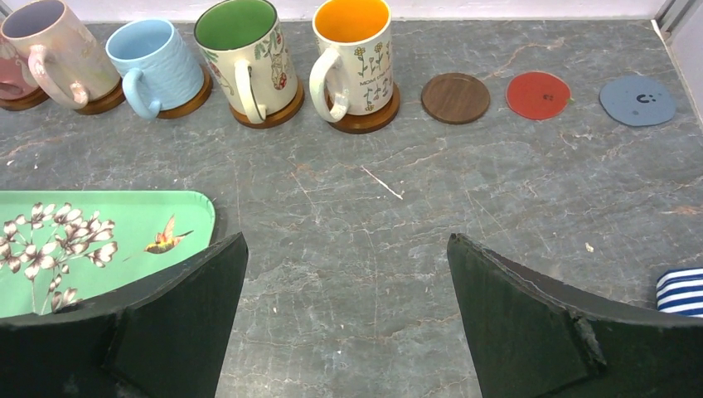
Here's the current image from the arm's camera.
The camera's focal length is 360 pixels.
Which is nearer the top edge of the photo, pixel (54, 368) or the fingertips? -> the fingertips
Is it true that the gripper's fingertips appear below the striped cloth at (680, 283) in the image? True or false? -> false
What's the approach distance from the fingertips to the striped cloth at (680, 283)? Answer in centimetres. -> about 6.3 cm
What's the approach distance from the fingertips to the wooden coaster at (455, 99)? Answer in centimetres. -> about 32.5 cm
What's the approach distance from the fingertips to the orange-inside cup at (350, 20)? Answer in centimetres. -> about 34.5 cm
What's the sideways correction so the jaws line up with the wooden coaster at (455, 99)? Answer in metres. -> right by 0.143 m
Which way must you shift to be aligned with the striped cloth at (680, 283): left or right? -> right
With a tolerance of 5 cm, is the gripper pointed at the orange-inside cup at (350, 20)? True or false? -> false
